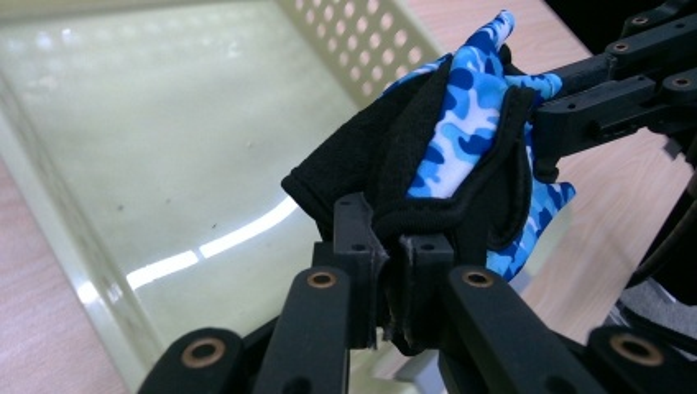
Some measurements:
distance from camera to the surface at x=375, y=207	9.4 cm
est. distance the surface at x=571, y=41 to the surface at x=375, y=207	62.3 cm
the surface at x=572, y=171 z-depth	37.0 cm
depth reading for the surface at x=571, y=41	55.2 cm
